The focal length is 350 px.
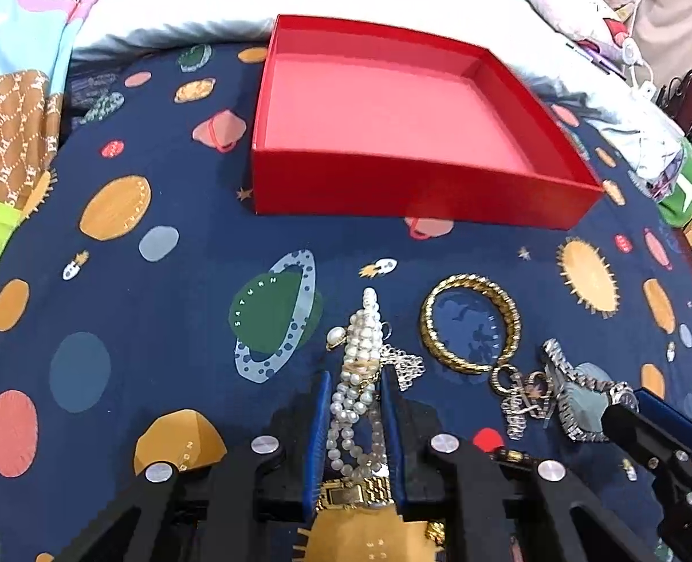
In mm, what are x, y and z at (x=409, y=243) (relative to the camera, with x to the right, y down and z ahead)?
(37, -22, 204)

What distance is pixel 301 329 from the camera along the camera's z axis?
0.168 meters

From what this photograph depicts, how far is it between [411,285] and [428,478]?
132 mm

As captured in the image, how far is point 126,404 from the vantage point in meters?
0.133

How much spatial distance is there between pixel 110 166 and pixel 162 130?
0.051m

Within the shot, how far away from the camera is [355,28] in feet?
0.968

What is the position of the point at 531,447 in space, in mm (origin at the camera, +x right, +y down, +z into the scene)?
(99, 89, 154)

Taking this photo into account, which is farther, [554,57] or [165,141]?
[554,57]

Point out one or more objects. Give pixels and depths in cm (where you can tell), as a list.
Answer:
- white pearl necklace [362, 337]
- gold watch [353, 494]: 12.5 cm
- open red box [400, 125]: 26.9 cm
- gold chain bracelet [471, 323]

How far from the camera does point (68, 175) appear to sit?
19.5 cm

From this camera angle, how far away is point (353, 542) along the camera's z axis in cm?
12.1

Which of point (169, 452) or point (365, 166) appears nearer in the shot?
point (169, 452)

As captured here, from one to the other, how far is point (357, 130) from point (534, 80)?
1.101 ft

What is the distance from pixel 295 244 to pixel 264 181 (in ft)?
0.128

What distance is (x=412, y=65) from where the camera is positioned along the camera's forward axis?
336 mm

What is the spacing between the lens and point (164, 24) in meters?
0.271

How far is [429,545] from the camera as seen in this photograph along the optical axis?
12.4 centimetres

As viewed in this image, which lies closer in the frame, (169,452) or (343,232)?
(169,452)
